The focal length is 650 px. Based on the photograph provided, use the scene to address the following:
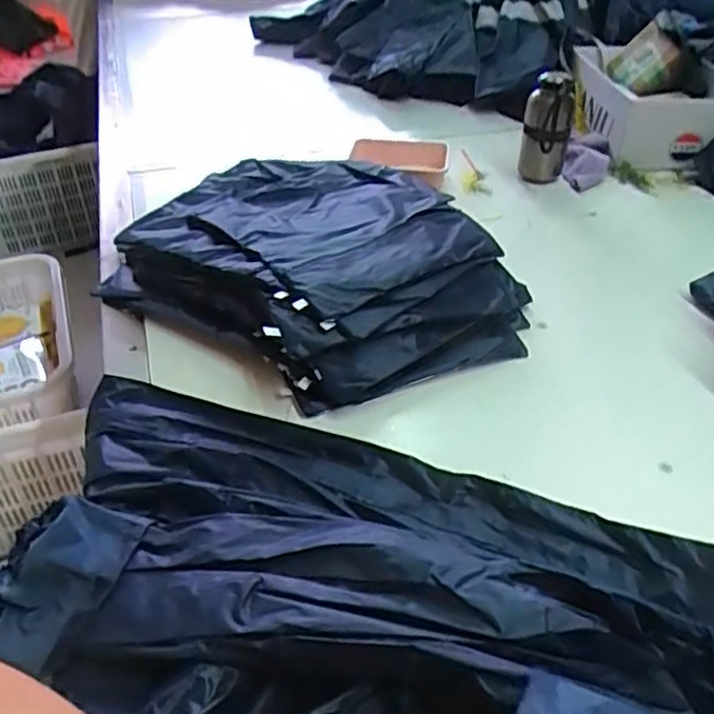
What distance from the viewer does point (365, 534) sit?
1.671ft

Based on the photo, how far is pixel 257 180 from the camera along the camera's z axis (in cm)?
93.6

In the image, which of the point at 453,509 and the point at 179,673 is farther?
the point at 453,509

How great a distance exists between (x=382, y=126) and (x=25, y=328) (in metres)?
0.97

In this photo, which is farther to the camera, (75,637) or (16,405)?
(16,405)

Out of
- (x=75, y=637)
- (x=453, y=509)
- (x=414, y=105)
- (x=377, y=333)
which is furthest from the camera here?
(x=414, y=105)

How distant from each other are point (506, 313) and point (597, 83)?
72.7 centimetres

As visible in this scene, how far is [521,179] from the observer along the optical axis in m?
1.12

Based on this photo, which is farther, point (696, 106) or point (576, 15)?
point (576, 15)

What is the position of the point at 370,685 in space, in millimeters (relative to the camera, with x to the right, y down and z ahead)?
(9, 232, 460)

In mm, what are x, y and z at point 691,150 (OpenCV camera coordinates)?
(594, -368, 1155)

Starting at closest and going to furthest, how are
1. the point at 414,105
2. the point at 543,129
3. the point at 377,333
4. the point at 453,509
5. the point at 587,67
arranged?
the point at 453,509 < the point at 377,333 < the point at 543,129 < the point at 587,67 < the point at 414,105

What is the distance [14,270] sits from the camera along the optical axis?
163.5 cm

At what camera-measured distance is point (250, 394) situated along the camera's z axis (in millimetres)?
722

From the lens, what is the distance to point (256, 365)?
28.19 inches

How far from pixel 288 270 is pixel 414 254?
147 millimetres

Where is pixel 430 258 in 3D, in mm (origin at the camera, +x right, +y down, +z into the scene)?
(83, -112, 740)

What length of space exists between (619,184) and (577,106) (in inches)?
9.07

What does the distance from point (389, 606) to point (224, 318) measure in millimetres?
400

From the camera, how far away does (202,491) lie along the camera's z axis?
57.4cm

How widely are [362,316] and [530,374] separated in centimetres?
21.0

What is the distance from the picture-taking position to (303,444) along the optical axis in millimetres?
638

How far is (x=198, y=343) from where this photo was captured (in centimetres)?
76.8
